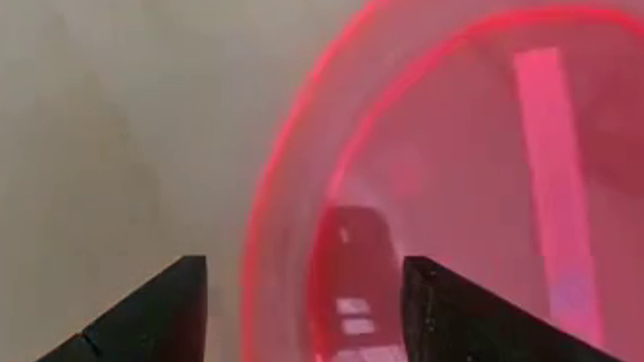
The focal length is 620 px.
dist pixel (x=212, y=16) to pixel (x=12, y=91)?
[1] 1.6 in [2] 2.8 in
1

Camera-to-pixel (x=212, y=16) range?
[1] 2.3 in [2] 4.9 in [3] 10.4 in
2

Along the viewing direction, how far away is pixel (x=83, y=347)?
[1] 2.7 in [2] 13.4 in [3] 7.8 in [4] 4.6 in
1

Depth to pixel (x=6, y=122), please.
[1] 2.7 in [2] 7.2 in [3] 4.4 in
3

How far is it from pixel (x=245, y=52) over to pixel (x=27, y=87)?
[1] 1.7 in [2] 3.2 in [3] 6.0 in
1

